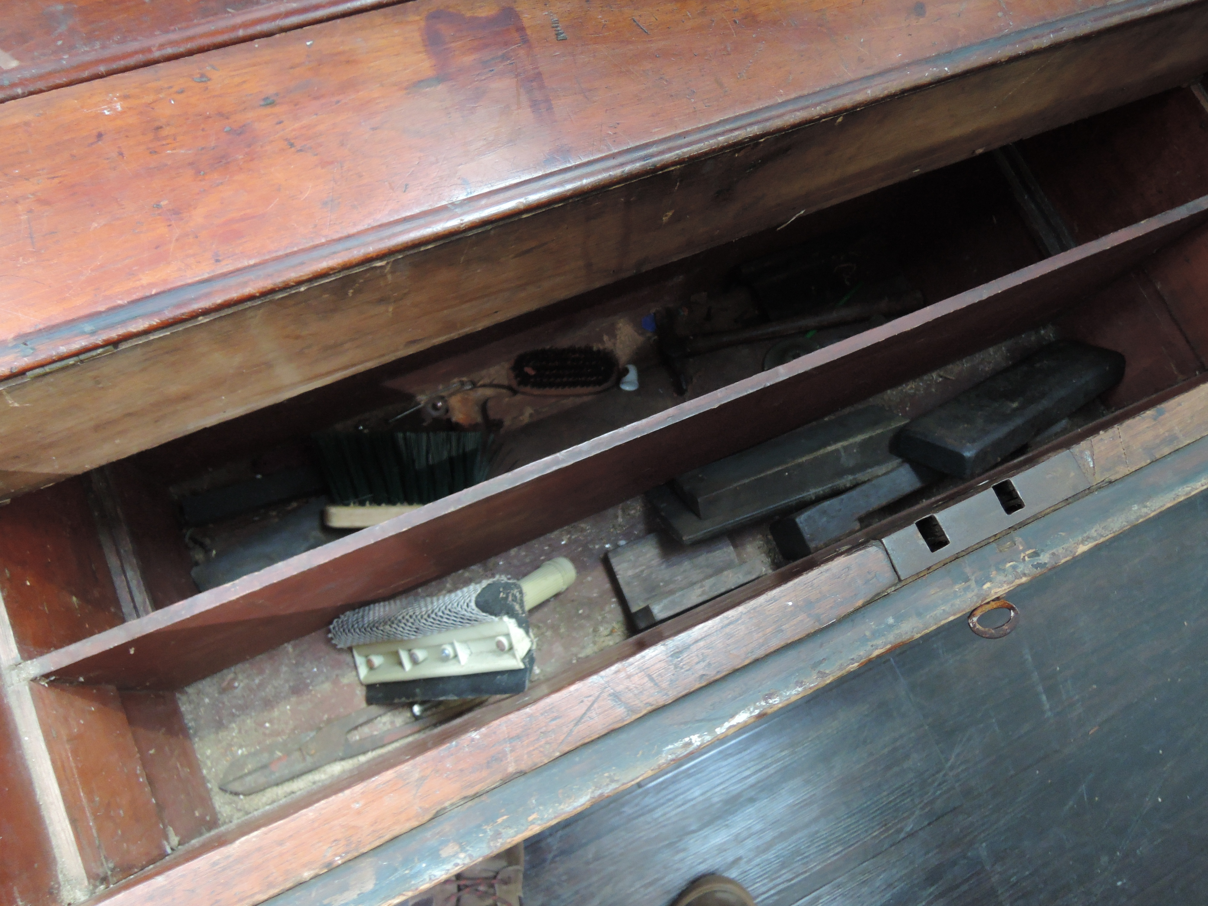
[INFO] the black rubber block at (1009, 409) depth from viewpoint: 700 mm.
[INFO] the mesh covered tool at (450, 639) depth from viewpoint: 588 mm.
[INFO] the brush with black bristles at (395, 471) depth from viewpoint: 708 mm.
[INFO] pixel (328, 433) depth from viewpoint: 728 mm.
